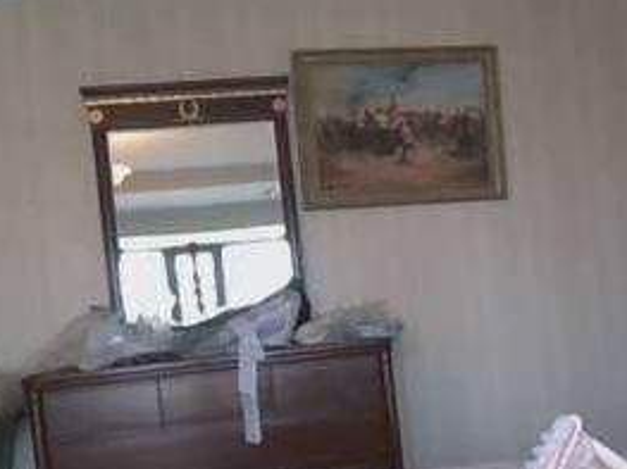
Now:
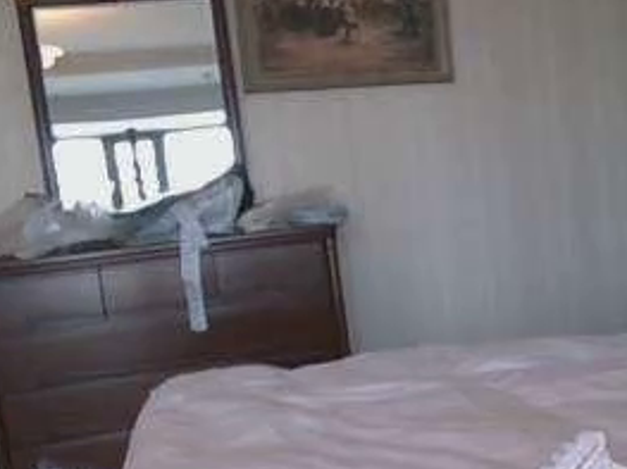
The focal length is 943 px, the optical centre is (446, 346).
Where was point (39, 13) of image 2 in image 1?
[112, 136]
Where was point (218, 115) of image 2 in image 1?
[277, 230]
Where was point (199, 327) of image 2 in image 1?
[254, 439]
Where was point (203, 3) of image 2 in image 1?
[267, 126]
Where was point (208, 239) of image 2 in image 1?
[265, 351]
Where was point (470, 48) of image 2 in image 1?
[524, 167]
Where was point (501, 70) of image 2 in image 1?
[554, 187]
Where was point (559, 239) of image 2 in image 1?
[612, 352]
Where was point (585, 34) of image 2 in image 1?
out of view
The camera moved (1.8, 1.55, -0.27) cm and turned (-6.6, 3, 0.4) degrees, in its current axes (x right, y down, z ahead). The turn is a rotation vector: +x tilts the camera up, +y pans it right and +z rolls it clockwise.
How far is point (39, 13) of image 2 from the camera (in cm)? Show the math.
Match in image 1: (112, 136)
Lens distortion: small
With the camera's turn undone = (112, 136) rotated by (6.6, -3, -0.4) degrees = (41, 15)
Shift in x = 41 - 39 = 2 px, too small to triangulate
Depth: about 324.5 cm
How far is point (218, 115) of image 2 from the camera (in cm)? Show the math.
Match in image 1: (277, 230)
Lens distortion: small
With the camera's turn undone = (277, 230) rotated by (6.6, -3, -0.4) degrees = (220, 117)
Shift in x = 220 - 218 = 2 px, too small to triangulate
Depth: about 344.7 cm
